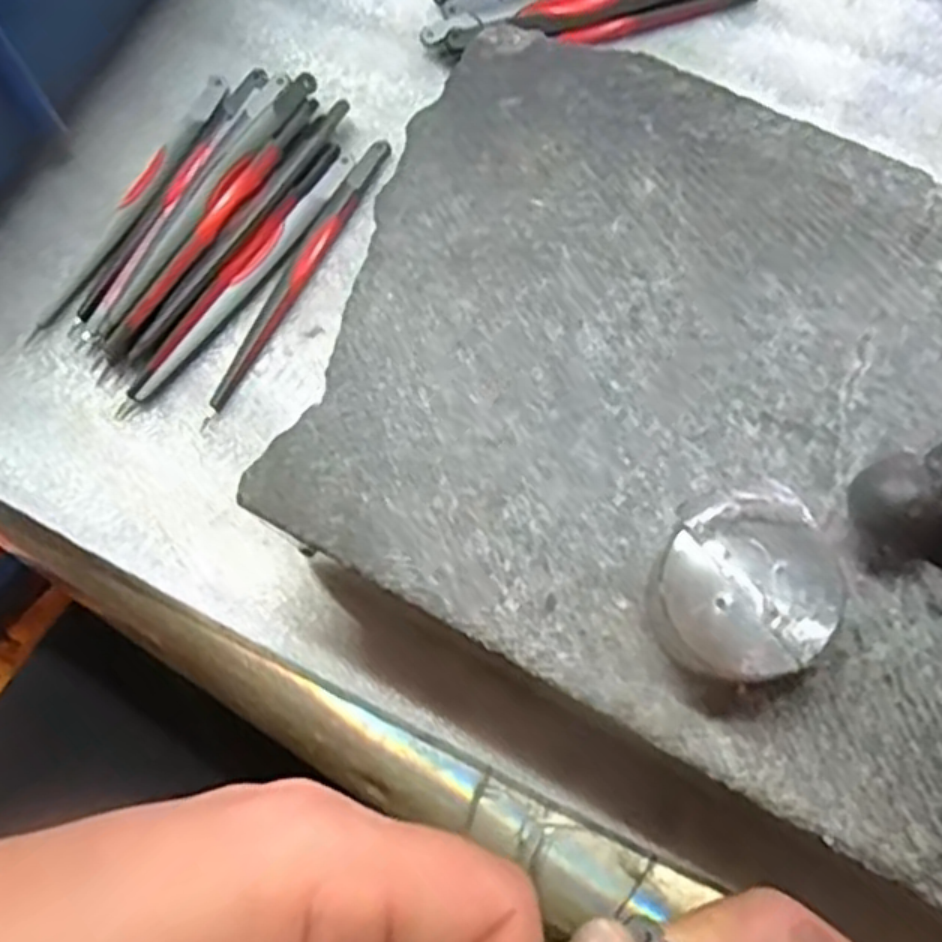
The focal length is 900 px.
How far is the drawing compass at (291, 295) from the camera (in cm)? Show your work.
Opposite edges: (384, 141), (202, 424)
Physical span ≈ 10.5 cm
Span in pixels = √((384 − 202)² + (424 − 141)²) = 336 px
Depth = focal length × physical span ÷ span in pixels = 900 × 10.5 ÷ 336 = 28.1 cm
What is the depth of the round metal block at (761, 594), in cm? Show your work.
Opposite edges: (760, 482), (758, 682)
Physical span ≈ 4.0 cm
Span in pixels = √((760 − 758)² + (682 − 482)²) = 200 px
Depth = focal length × physical span ÷ span in pixels = 900 × 4.0 ÷ 200 = 18.0 cm
